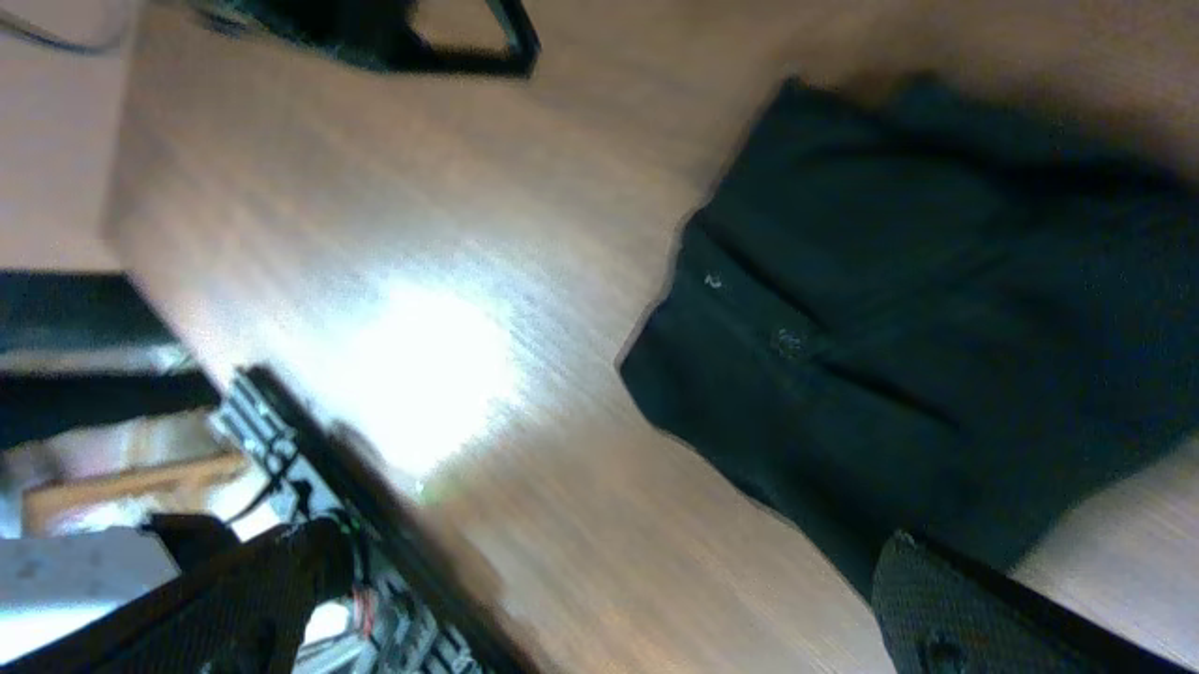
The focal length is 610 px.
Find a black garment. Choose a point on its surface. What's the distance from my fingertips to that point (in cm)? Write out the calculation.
Where the fingertips would meet: at (592, 559), depth: about 9.5 cm
Black garment: at (913, 354), depth: about 22.3 cm
Forward = object depth - fingertip depth = 22.3 - 9.5 = 12.8 cm
Right of the fingertips: about 11.8 cm
Down from the fingertips: about -2.8 cm
Distance = sqrt(forward^2 + right^2 + down^2) = sqrt(12.8^2 + 11.8^2 + (-2.8)^2) = 17.6 cm
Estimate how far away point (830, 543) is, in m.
0.240
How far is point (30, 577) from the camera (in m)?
0.268
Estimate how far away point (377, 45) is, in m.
0.170
